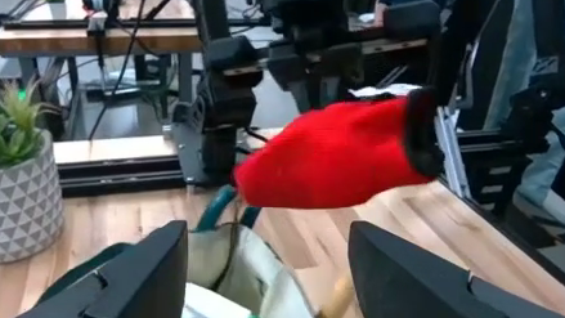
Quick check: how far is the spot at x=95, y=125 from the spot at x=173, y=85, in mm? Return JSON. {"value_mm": 843}
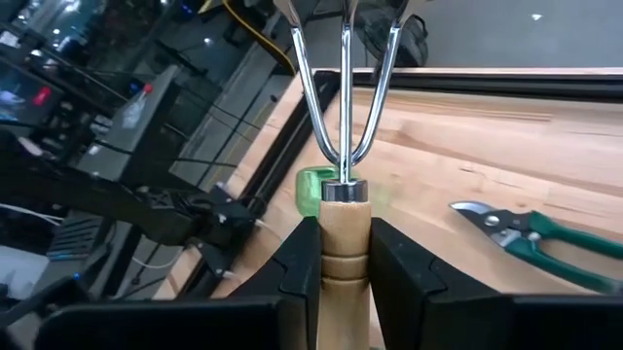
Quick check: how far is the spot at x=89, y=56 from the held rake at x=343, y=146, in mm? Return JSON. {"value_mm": 4137}
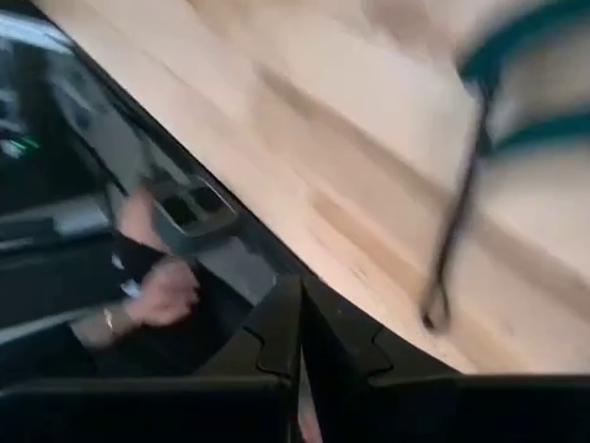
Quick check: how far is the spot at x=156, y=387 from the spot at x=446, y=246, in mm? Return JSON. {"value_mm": 183}
